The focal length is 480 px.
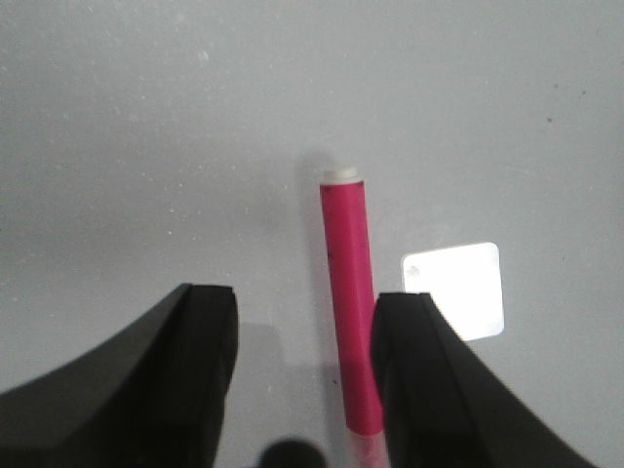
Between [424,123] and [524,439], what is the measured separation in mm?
128

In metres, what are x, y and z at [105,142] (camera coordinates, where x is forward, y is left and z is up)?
(0.165, 0.071, 0.024)

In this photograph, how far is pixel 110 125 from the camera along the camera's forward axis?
165 mm

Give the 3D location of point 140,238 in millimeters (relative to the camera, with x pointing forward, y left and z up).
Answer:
(170, 61, -9)

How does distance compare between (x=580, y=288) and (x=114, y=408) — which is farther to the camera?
(x=580, y=288)

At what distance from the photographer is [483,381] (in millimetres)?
83

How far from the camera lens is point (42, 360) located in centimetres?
17.0

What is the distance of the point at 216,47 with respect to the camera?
167 mm

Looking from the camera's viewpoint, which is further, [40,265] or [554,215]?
[554,215]

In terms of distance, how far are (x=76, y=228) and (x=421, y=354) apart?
129mm

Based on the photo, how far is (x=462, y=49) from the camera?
0.582 ft

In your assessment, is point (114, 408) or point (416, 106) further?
point (416, 106)

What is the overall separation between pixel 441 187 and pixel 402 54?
0.051m

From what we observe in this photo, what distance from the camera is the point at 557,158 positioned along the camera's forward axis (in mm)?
187

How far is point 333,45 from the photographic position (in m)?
0.171

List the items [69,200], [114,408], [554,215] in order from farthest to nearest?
[554,215], [69,200], [114,408]

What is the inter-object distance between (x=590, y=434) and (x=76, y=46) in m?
0.250

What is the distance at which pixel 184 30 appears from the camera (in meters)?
0.165

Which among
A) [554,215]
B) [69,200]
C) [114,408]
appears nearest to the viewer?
[114,408]

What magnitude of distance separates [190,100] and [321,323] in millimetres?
94

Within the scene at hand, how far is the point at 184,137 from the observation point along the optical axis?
0.168 m

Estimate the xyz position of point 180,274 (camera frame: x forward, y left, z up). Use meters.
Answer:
(0.173, 0.048, -0.022)
